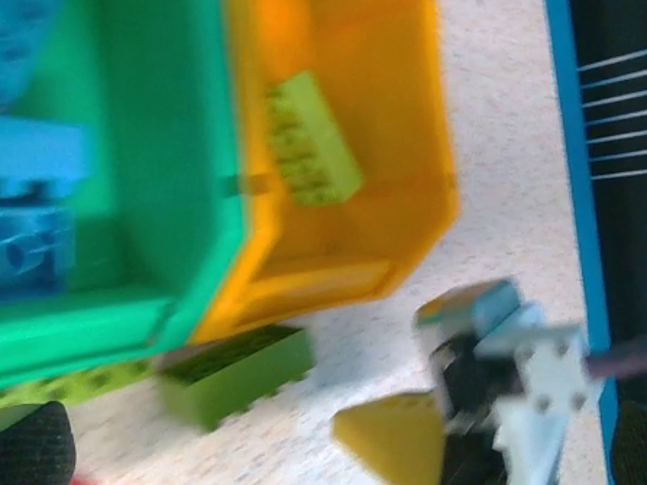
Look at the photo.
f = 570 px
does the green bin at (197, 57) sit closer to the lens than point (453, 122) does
yep
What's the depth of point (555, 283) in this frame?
That's 48.8 cm.
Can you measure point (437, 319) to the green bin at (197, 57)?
Somewhere around 11.0 cm.
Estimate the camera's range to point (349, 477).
Depth: 31.6 cm.
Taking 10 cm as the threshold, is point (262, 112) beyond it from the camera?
yep
